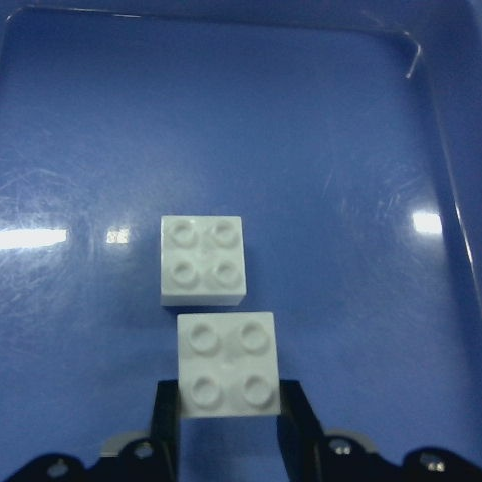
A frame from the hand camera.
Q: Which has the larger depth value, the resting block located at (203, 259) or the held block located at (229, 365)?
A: Looks like the resting block.
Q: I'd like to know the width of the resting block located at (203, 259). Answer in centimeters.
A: It's about 3.1 centimeters across.
